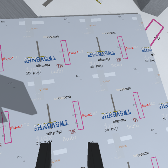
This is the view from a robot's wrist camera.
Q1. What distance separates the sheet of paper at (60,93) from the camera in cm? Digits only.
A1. 20.7

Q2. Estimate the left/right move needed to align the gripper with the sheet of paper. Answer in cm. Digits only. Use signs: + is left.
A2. 0.9

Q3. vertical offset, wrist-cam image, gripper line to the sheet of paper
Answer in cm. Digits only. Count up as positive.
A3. 2.0

